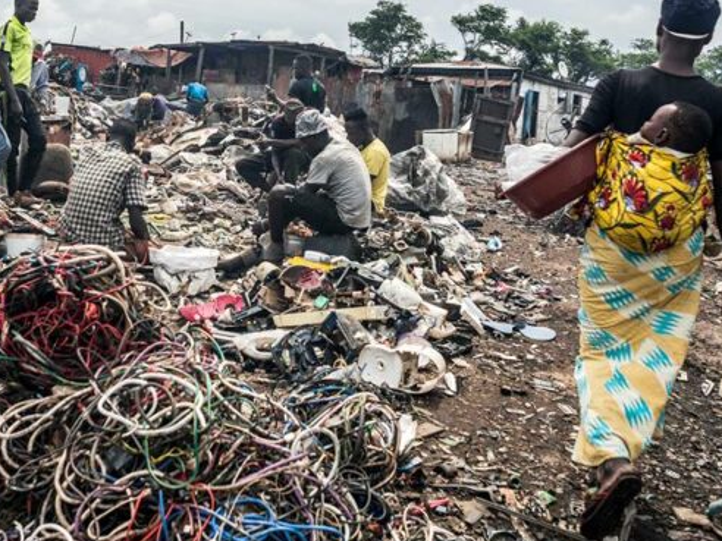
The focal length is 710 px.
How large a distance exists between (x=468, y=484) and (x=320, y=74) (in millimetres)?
20741

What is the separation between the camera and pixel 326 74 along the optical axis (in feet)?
76.1

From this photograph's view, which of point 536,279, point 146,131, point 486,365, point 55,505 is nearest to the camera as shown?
point 55,505

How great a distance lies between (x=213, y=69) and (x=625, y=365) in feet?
78.6

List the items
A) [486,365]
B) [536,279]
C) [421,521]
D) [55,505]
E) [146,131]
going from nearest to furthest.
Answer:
[55,505] → [421,521] → [486,365] → [536,279] → [146,131]

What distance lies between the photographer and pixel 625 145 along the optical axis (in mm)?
2484

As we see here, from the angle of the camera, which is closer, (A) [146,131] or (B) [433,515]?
(B) [433,515]

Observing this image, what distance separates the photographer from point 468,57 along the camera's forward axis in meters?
37.4

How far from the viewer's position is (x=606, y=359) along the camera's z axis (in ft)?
8.48

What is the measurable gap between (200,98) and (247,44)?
7487 mm

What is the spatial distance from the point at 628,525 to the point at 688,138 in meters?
1.29

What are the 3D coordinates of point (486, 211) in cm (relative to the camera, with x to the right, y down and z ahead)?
(170, -81, 997)

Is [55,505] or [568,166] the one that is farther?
[568,166]

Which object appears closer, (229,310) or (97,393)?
(97,393)

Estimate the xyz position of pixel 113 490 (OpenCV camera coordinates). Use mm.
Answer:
(-693, 616, 1972)

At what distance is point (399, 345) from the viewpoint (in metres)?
4.11

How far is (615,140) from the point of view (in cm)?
253

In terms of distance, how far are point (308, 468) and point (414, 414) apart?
1.40m

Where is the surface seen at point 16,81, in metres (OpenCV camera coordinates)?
(-3.30, -1.82, 6.48)

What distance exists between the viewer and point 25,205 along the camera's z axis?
653 cm

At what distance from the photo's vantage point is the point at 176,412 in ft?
7.04

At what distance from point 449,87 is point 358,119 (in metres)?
10.00

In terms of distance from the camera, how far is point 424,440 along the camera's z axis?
3278mm
